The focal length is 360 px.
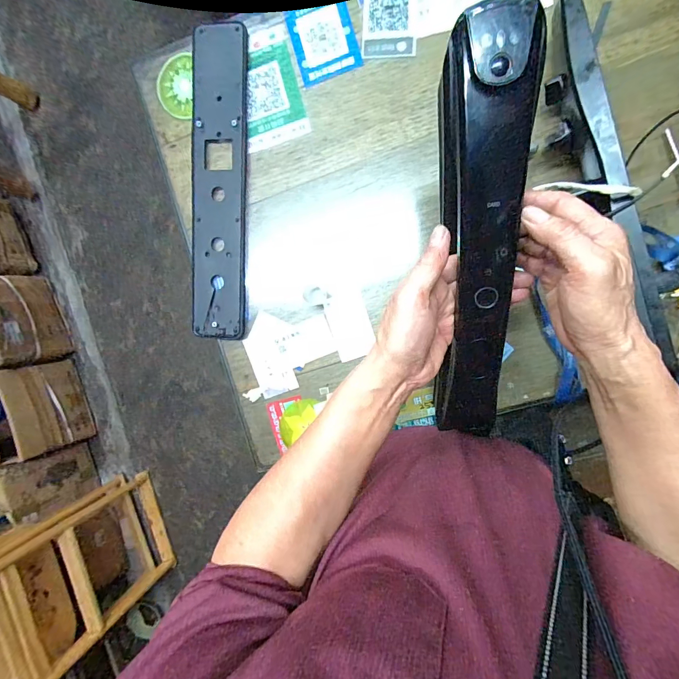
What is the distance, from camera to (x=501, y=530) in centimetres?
25.4

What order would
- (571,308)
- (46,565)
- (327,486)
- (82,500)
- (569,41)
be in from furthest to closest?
(82,500)
(46,565)
(569,41)
(327,486)
(571,308)

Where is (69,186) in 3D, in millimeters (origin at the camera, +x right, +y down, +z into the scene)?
(-1279, -726, 1750)

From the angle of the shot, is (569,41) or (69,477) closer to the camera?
(569,41)

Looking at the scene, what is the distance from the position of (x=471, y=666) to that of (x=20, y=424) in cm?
166.1

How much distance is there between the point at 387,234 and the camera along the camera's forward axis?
1.564 feet

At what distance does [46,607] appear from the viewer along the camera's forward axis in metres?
1.237

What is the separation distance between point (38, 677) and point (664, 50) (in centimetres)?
203.6

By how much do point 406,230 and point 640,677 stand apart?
43.0cm

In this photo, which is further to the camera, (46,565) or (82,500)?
(82,500)

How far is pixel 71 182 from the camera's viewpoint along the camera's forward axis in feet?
5.745

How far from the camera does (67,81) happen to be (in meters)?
1.734

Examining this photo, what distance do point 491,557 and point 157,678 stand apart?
0.213m

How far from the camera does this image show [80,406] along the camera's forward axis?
1.556 meters

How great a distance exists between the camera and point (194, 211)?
0.516 m

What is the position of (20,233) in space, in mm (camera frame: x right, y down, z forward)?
(-1486, -492, 1720)

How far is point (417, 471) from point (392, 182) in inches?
14.13

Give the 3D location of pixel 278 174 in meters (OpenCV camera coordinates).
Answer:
(-0.084, -0.229, 0.506)

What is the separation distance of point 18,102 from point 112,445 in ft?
5.682

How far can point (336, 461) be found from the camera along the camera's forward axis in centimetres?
29.5

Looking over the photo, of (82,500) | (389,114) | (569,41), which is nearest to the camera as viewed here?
(569,41)

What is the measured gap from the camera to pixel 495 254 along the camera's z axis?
0.294 m

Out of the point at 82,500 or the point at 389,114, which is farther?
the point at 82,500
